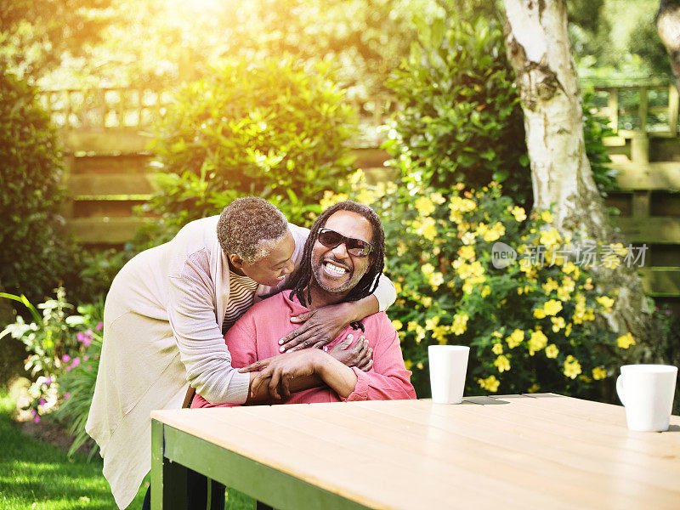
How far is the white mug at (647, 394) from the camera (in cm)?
173.9
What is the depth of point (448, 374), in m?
2.080
